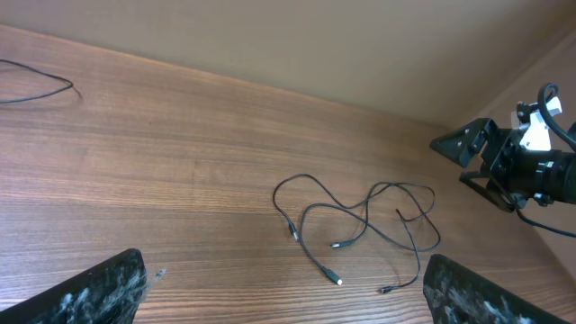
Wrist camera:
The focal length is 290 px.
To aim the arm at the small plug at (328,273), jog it 7 cm right and 30 cm down.
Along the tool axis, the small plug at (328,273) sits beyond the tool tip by 28 cm.
